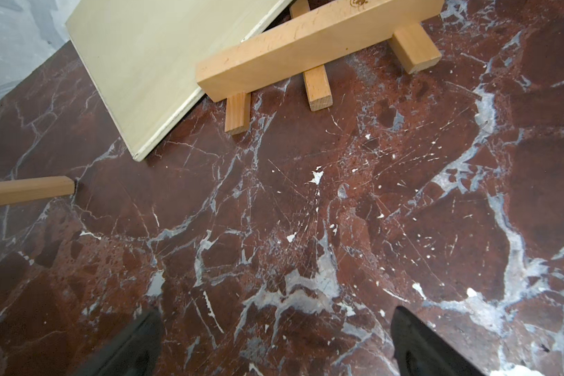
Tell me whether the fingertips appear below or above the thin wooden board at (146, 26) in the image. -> Below
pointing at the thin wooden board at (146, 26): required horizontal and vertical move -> Left by 6.0 inches and up by 4.7 inches
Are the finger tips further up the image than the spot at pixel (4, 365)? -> Yes
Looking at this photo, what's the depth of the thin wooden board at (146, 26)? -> 10.7 inches
